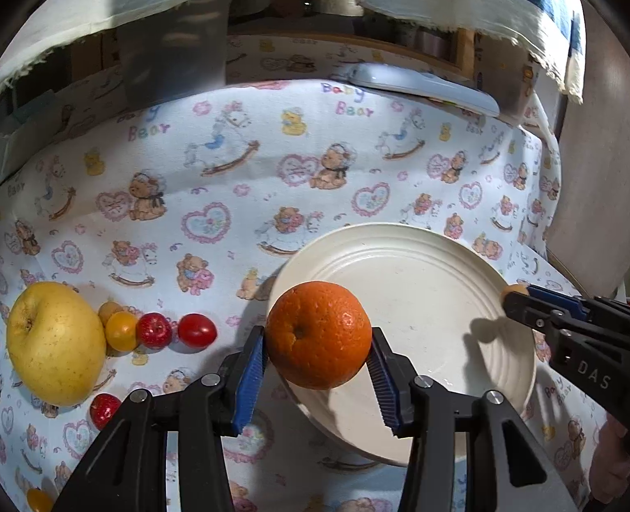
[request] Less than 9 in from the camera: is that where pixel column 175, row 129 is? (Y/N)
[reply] Y
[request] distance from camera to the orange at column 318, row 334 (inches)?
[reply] 3.6
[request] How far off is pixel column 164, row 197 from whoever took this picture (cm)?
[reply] 14.3
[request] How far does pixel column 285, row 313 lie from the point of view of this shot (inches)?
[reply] 3.9
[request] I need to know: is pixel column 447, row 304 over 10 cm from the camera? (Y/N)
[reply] Y
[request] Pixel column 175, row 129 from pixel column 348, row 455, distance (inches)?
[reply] 8.2
